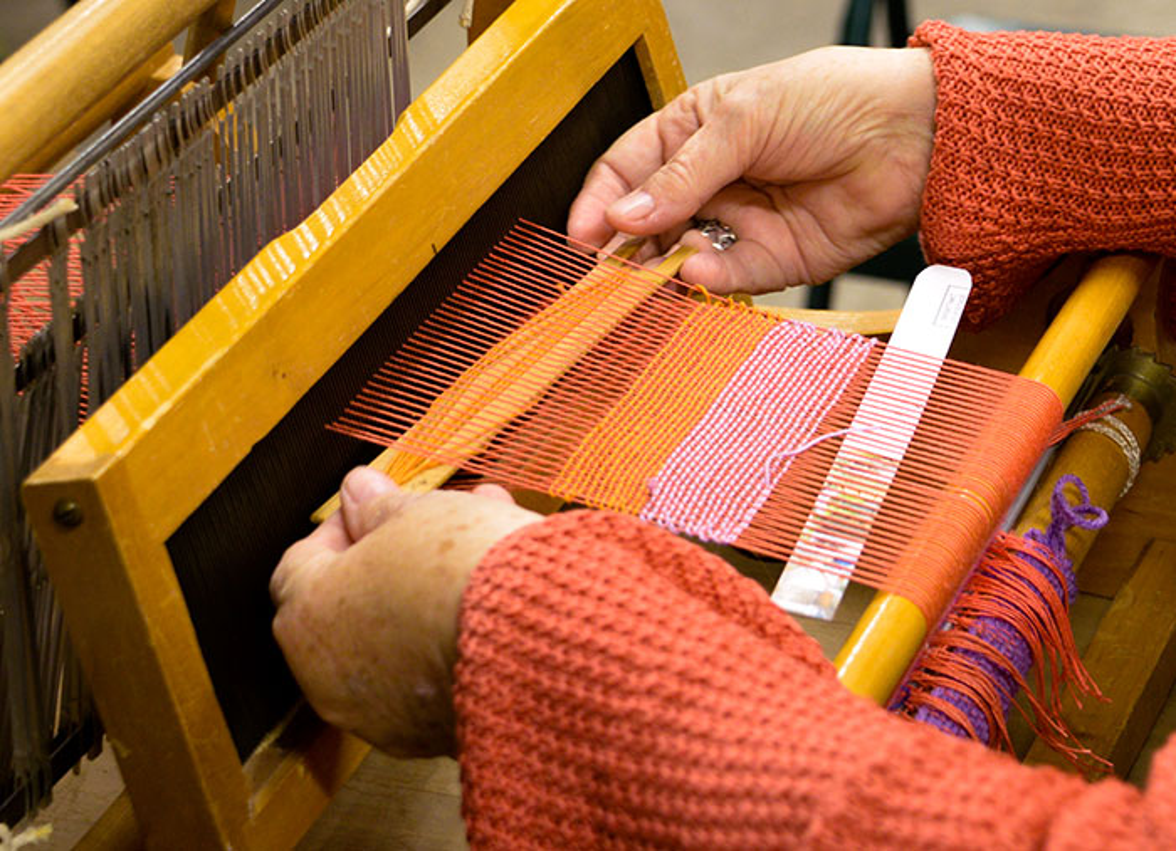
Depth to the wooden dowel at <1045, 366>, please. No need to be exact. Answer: about 702 mm
